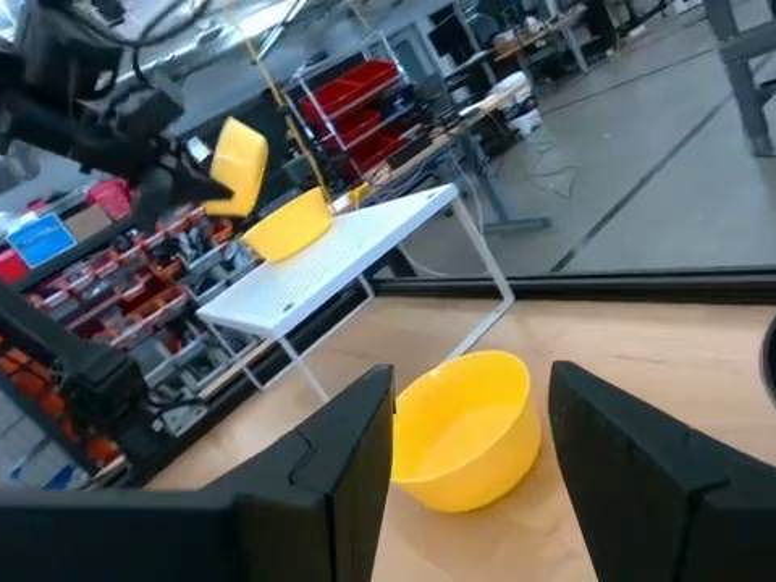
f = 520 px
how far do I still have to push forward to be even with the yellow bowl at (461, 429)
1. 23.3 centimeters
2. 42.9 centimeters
1
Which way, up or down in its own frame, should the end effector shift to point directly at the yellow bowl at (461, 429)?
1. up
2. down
2
